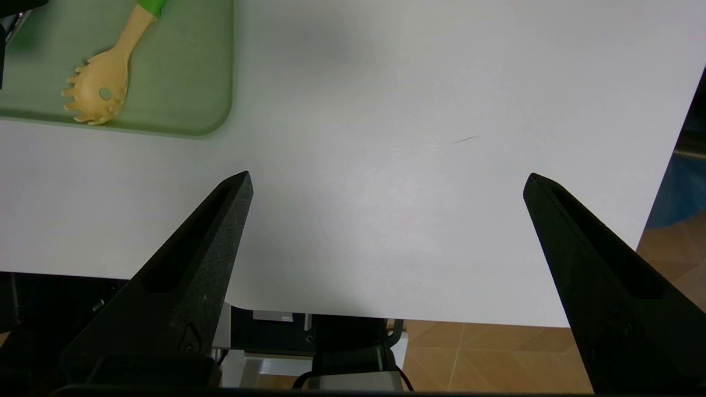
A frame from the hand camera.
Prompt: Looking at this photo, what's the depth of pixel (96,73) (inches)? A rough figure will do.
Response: 11 inches

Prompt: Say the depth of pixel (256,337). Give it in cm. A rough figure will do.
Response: 49 centimetres

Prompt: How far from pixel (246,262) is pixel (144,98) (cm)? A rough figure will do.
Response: 17 centimetres

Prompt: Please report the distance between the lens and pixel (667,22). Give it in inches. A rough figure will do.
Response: 12 inches

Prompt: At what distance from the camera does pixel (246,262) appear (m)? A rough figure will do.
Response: 0.34 metres

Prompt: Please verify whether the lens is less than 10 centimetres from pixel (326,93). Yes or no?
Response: no

